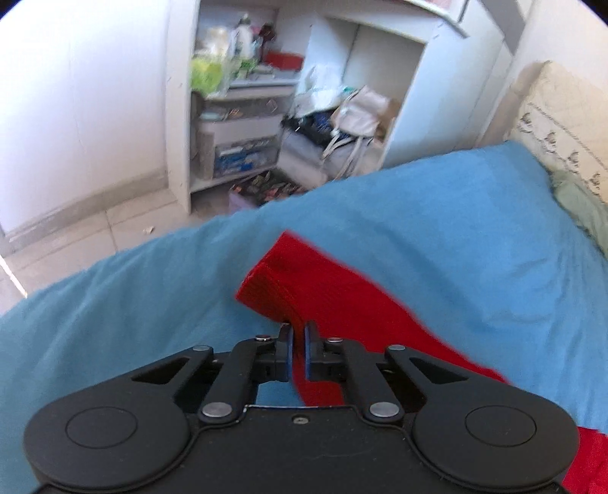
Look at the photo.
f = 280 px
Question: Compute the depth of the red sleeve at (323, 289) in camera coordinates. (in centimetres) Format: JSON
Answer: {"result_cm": 20.2}

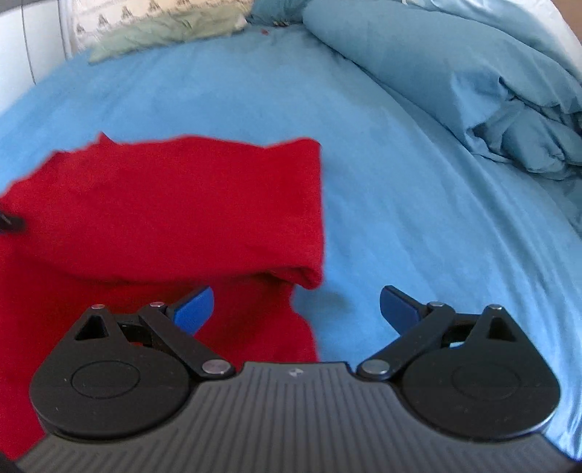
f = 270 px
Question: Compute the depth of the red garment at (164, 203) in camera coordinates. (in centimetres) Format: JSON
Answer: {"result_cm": 17.1}

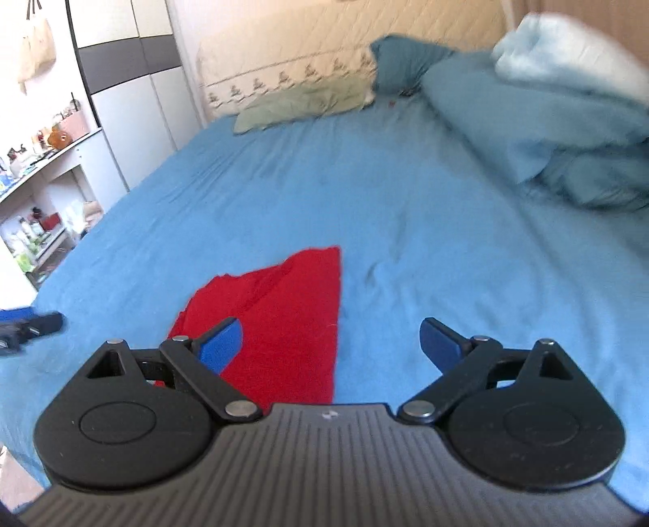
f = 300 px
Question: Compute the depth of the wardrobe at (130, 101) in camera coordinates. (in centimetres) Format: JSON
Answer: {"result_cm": 113.9}

